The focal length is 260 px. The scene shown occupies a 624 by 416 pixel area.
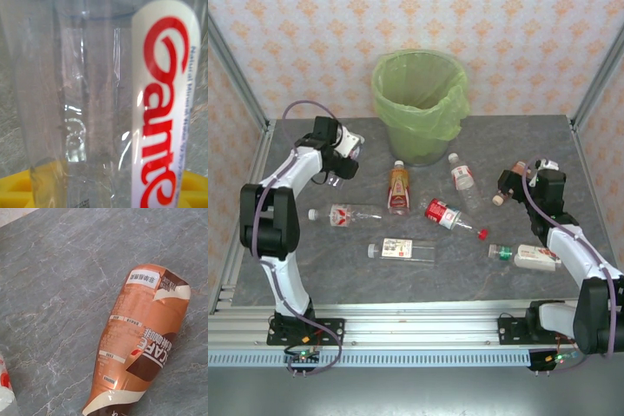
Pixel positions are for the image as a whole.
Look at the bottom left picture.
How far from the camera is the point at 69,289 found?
0.323 meters

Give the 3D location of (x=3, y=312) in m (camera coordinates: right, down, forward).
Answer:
(-0.137, 0.000, 0.338)

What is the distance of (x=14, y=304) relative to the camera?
34.0 centimetres

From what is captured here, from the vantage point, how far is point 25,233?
417 mm

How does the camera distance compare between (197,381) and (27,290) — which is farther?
(27,290)

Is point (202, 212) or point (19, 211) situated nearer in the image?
point (202, 212)

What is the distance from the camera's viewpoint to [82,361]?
0.874ft

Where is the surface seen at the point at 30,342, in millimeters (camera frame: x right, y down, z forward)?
(-87, 36, 298)

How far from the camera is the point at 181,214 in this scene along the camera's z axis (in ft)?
1.094

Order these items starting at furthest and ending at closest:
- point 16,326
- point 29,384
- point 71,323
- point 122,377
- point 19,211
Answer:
point 19,211
point 16,326
point 71,323
point 29,384
point 122,377

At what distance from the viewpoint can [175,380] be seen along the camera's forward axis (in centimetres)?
23.1

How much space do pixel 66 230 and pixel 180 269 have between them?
7.33 inches

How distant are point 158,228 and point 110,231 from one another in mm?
62

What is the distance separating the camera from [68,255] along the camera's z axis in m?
0.357

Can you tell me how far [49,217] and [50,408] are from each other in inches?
11.99

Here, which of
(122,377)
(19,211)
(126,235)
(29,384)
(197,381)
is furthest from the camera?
(19,211)

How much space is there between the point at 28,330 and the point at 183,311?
0.598ft

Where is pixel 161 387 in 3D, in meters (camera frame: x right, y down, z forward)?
(0.050, 0.067, 0.231)

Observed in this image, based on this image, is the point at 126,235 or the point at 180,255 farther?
the point at 126,235

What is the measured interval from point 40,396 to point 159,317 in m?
0.146

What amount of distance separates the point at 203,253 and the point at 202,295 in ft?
0.179

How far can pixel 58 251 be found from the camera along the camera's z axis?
1.210ft

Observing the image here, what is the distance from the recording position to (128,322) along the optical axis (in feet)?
0.676
